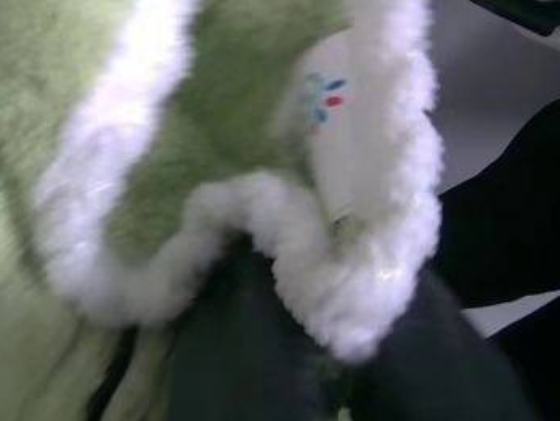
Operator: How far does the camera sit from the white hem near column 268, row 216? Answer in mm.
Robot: 70 mm
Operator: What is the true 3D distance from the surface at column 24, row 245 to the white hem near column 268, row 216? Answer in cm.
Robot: 3.2 cm
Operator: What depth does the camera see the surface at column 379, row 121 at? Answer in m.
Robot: 0.068 m
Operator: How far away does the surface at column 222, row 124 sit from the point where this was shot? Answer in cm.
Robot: 8.5 cm
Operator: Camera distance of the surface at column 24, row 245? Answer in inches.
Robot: 3.1 in
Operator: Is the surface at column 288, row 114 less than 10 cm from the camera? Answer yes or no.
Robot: Yes
